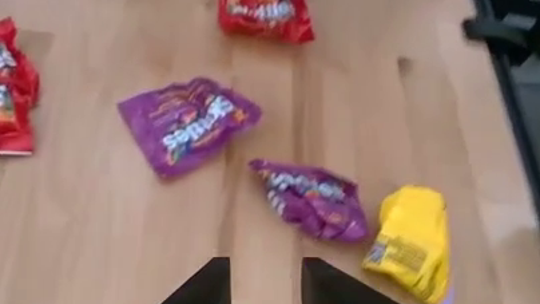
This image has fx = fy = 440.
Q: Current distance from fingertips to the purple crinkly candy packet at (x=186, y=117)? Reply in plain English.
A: I estimate 8.3 inches.
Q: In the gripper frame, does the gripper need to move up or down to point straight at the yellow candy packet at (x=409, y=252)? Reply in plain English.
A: Go down.
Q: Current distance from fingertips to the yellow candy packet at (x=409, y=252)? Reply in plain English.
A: I estimate 7.0 inches.
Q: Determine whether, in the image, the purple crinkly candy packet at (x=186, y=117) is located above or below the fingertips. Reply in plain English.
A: The purple crinkly candy packet at (x=186, y=117) appears above the fingertips in the image.
